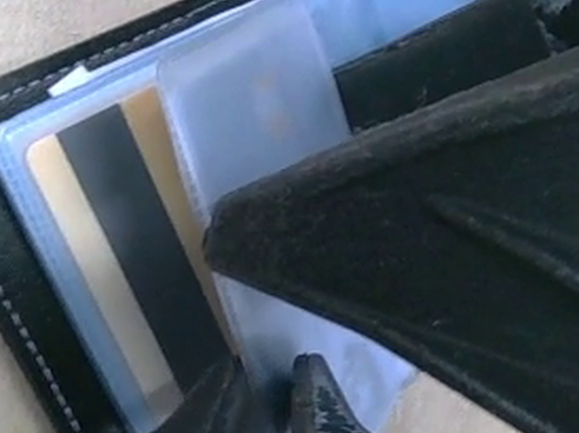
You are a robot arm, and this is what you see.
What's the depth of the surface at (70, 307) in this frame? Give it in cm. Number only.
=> 14.6
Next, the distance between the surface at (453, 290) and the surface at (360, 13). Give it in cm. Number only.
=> 7.9
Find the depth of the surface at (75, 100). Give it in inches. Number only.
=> 5.6
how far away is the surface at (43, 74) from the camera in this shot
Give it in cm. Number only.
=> 14.4
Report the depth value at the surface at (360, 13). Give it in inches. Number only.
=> 6.8
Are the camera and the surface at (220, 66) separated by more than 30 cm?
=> no
